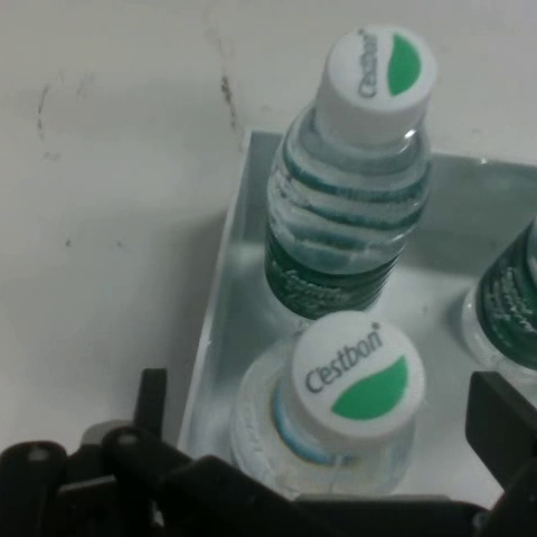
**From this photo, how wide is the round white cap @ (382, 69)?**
Looks like 1.2 inches.

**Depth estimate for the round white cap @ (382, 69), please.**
Estimated at 7.8 inches.

